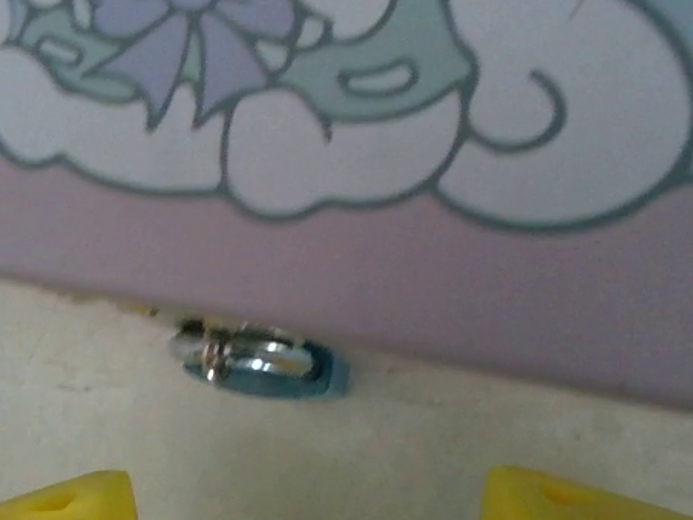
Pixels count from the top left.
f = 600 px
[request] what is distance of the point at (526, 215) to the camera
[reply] 45 mm
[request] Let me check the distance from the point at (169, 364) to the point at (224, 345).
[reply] 49 mm
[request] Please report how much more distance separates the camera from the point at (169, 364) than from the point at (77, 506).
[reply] 50 mm
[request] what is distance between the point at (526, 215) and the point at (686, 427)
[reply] 86 mm
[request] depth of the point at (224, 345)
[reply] 80 mm
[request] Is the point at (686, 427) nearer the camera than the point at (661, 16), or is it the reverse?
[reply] the point at (661, 16)
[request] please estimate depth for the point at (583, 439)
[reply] 112 mm
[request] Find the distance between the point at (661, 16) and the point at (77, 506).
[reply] 81 mm
